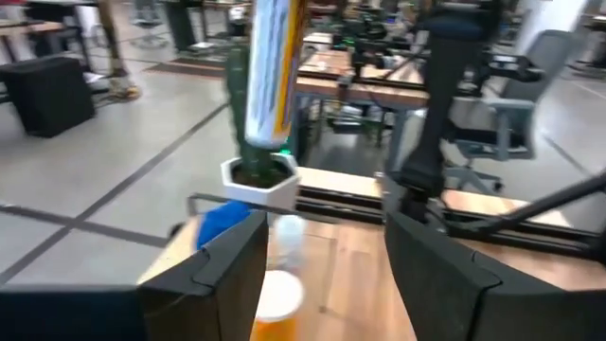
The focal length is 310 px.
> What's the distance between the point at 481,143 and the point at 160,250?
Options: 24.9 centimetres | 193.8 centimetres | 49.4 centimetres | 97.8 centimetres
193.8 centimetres
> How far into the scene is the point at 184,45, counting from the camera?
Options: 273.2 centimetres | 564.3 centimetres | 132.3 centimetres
564.3 centimetres
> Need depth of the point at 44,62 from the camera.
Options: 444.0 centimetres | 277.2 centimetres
277.2 centimetres
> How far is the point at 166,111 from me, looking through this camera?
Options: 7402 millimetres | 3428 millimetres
3428 millimetres
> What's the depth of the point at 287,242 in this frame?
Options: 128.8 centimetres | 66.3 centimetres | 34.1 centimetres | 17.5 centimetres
34.1 centimetres
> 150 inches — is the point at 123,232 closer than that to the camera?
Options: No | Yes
Yes
